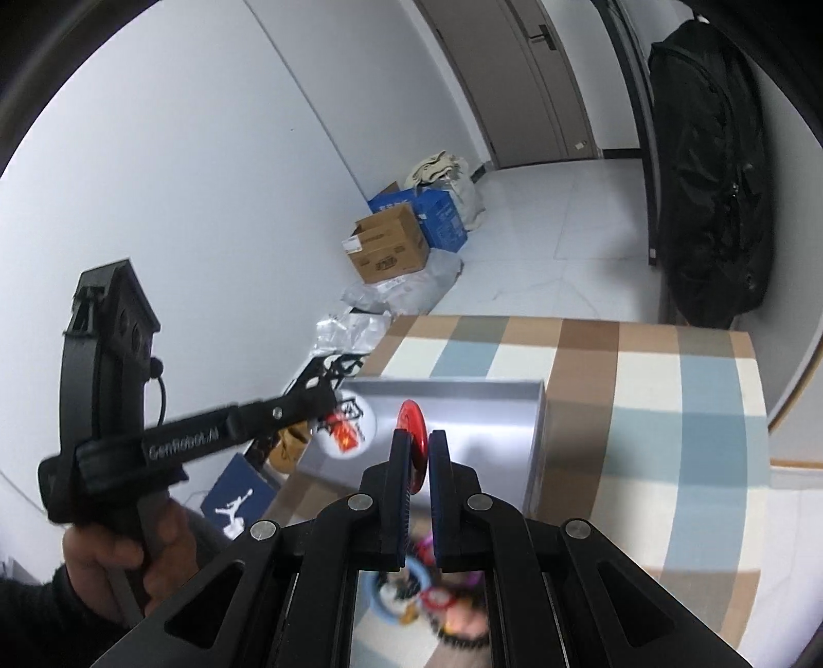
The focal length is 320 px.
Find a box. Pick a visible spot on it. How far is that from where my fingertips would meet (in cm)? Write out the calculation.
Where the fingertips would meet: pixel (422, 444), depth: about 12.9 cm
Box: pixel (387, 244), depth: about 109.6 cm
Forward = object depth - fingertip depth = 109.6 - 12.9 = 96.7 cm
Right of the fingertips: about -11.8 cm
Down from the fingertips: about -44.4 cm
Straight-line distance = sqrt(forward^2 + right^2 + down^2) = sqrt(96.7^2 + (-11.8)^2 + (-44.4)^2) = 107.1 cm
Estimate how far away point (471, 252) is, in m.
1.353
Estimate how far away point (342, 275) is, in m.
1.231
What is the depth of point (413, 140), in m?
1.483
